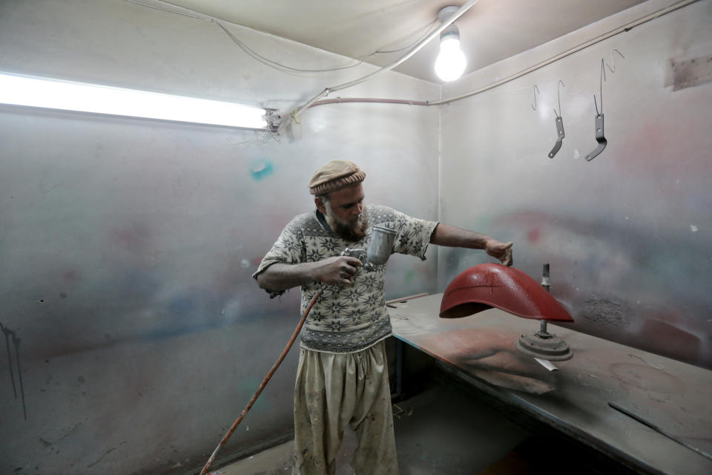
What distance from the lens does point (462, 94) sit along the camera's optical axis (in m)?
2.58

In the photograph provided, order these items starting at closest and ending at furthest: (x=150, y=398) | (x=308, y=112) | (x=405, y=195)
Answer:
(x=150, y=398), (x=308, y=112), (x=405, y=195)

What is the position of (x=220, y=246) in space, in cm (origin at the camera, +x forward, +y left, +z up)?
(191, 83, -5)

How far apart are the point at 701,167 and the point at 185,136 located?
2.68 meters

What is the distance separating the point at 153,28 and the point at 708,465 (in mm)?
2842

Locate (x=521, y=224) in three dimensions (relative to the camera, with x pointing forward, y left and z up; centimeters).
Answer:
(228, -121, 9)

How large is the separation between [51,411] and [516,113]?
3285 millimetres

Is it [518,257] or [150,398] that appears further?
[518,257]

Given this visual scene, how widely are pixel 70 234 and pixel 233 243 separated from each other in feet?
2.52

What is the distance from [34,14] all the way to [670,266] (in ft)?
10.9

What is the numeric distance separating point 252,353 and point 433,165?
83.6 inches

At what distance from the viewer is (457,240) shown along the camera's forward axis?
1621 millimetres

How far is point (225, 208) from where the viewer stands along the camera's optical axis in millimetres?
1912

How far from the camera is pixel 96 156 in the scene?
158cm

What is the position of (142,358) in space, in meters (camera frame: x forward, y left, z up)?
(1.74, 1.19, -0.67)

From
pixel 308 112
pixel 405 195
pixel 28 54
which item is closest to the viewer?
pixel 28 54

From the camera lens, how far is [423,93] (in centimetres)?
272

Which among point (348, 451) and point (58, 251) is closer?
point (58, 251)

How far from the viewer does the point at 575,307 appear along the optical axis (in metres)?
2.00

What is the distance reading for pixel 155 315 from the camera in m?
1.75

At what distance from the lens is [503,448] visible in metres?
2.04

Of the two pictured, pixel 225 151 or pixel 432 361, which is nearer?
pixel 225 151

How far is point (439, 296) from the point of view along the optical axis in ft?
9.11
